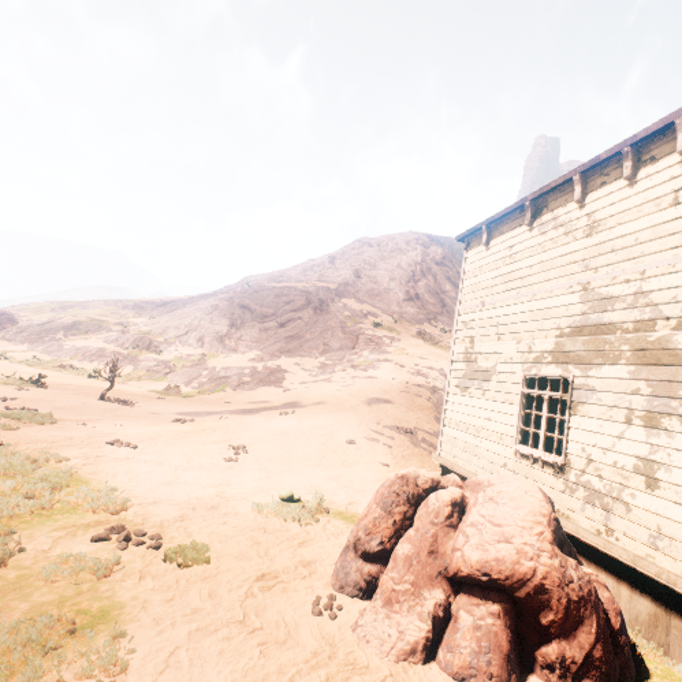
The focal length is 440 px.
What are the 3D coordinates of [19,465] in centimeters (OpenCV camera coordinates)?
(-588, 226, 837)

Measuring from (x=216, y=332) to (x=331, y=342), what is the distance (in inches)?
458

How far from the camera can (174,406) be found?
19.6 meters

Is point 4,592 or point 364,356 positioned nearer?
point 4,592

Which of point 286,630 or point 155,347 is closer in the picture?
point 286,630

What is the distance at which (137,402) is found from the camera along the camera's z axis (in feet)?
64.2

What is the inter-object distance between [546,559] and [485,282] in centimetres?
729

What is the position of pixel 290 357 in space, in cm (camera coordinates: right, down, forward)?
(-349, 107, 3087)

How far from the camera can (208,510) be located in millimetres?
8100

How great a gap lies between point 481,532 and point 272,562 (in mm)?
3023

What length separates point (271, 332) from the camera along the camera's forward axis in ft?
123

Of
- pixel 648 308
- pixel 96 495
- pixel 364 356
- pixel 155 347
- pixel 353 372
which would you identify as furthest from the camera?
pixel 155 347

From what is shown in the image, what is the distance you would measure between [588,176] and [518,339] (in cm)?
337

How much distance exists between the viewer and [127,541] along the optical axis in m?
6.33

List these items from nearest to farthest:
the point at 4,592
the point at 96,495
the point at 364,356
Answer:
the point at 4,592 → the point at 96,495 → the point at 364,356

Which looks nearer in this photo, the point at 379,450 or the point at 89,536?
the point at 89,536

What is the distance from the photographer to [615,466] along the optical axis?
6309mm

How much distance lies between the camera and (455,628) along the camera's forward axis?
4.78 meters

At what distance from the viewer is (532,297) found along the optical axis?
8.84m

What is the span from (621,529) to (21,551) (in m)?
7.78

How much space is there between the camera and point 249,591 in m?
5.54

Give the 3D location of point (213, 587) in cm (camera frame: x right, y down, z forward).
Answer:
(-152, 295, 550)

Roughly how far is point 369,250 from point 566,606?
171 feet
